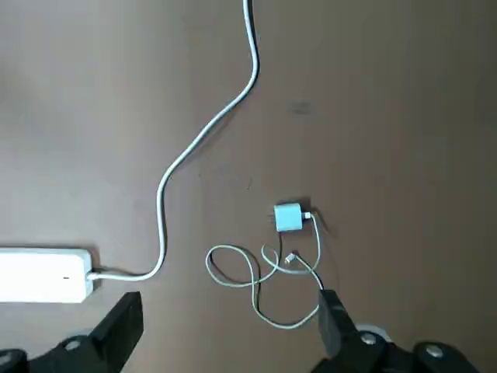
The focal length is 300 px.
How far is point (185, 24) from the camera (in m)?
0.462
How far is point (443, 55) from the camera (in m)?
0.472
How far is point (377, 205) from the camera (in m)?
0.515
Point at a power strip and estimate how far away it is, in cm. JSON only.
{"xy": [36, 275], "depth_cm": 50.5}
